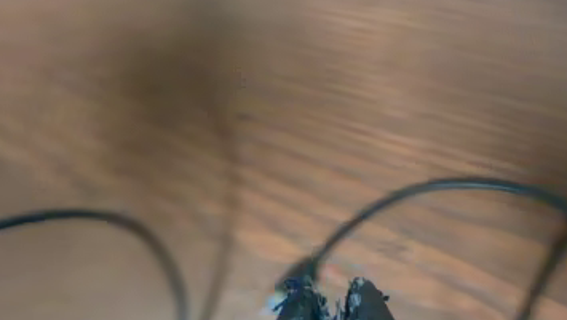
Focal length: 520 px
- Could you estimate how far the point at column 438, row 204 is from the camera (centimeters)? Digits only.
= 28.1
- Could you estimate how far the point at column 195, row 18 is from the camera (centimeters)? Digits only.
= 36.3
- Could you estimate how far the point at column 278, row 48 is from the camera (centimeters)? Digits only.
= 33.9
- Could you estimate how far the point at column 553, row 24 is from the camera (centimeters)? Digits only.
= 30.0
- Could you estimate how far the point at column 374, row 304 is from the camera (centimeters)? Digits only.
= 8.2
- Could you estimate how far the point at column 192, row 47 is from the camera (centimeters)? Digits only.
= 35.5
